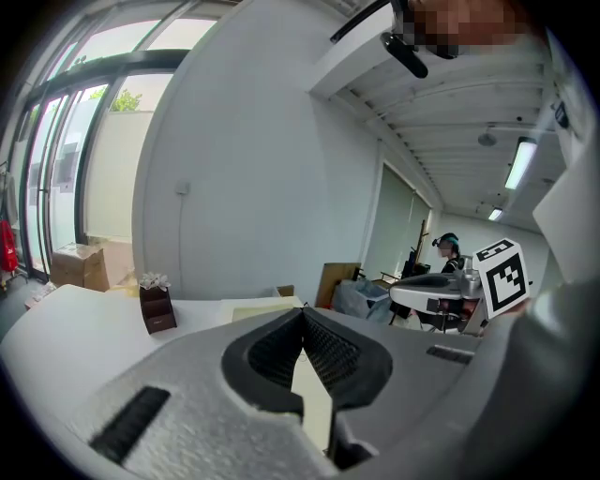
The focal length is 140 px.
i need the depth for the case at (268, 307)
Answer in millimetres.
505 millimetres
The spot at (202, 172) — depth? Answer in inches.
31.7 inches
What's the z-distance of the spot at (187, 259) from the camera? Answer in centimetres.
87.0 centimetres
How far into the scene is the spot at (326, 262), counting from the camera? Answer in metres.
1.506 metres
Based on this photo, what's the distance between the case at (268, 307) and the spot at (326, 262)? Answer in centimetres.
107.9 centimetres
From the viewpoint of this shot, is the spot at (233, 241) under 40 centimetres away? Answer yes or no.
no
